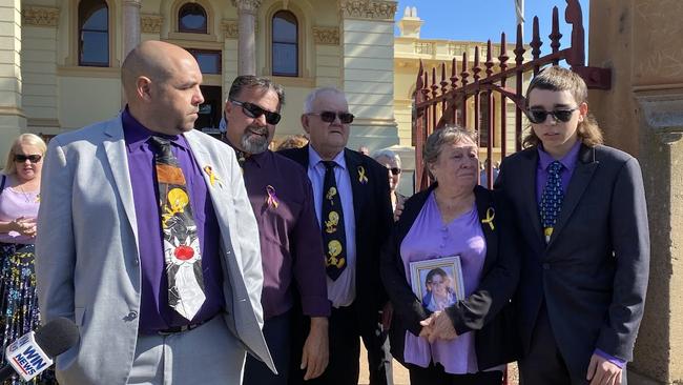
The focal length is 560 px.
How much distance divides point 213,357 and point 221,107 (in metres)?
21.4

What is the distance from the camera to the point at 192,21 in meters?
22.0

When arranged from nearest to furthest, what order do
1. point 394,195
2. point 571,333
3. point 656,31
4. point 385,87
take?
point 571,333 → point 656,31 → point 394,195 → point 385,87

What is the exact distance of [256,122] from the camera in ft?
9.78

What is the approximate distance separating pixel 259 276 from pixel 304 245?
59 centimetres

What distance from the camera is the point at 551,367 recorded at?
2.51 m

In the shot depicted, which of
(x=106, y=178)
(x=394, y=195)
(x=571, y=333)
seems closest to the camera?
(x=106, y=178)

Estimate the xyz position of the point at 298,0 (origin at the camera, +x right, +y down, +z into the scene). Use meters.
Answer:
(-1.70, -7.64, 22.38)

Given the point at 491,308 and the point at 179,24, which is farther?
the point at 179,24

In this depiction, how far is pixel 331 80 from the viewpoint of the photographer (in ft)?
74.0

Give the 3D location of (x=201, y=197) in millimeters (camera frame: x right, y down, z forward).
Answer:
(-558, 19, 2234)

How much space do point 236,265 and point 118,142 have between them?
0.65 m

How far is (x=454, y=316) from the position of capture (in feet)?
8.55

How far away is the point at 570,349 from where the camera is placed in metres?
2.42

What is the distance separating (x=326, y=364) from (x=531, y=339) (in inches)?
42.8

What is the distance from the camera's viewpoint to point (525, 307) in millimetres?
2645

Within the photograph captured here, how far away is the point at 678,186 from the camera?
2789 millimetres

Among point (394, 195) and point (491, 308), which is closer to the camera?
point (491, 308)

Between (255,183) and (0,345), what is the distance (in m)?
2.66

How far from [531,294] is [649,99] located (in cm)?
119

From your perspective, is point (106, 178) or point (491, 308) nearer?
point (106, 178)

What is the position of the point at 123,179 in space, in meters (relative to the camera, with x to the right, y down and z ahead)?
(-0.79, -0.05, 2.02)

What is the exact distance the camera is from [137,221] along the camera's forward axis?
2049 millimetres
